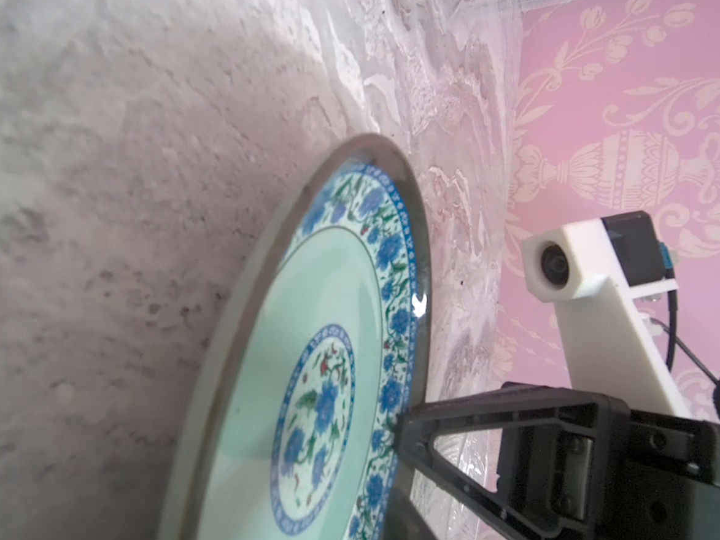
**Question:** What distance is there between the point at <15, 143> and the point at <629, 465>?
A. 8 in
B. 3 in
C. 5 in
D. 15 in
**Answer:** A

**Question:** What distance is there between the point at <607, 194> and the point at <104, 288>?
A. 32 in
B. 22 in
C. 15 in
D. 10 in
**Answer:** B

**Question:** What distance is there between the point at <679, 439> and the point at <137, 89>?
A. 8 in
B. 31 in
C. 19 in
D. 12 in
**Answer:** A

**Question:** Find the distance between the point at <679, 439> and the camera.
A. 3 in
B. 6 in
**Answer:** B

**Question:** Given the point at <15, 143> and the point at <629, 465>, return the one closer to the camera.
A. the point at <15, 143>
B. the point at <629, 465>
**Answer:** A

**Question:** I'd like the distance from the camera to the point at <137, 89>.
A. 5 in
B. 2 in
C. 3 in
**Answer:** C

